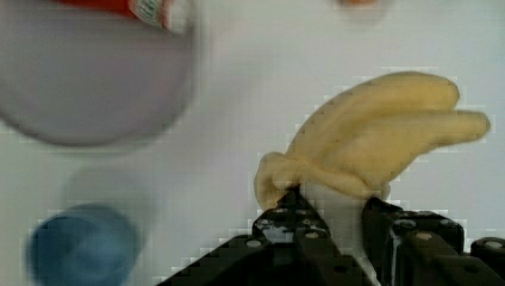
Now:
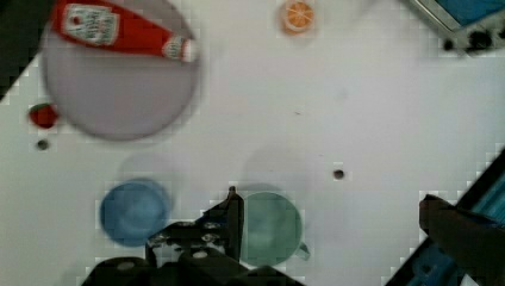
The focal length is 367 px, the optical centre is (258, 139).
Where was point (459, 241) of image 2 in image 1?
on the gripper
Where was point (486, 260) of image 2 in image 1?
on the gripper
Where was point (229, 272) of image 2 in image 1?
on the gripper
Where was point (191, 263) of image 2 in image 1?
on the gripper
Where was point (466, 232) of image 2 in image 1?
on the gripper
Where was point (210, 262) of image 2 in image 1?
on the gripper
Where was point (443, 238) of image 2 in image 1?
on the gripper
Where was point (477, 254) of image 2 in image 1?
on the gripper
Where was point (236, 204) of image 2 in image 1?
on the gripper
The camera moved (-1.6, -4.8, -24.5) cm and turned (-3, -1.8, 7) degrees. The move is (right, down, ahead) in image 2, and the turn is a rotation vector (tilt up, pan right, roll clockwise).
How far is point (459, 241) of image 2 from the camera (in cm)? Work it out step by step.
Same point in image 1: it moves with the camera, so can't triangulate
Depth by eye ≈ 13.6 cm
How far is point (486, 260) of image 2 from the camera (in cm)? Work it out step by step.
Same point in image 1: it moves with the camera, so can't triangulate
Depth by eye ≈ 12.1 cm
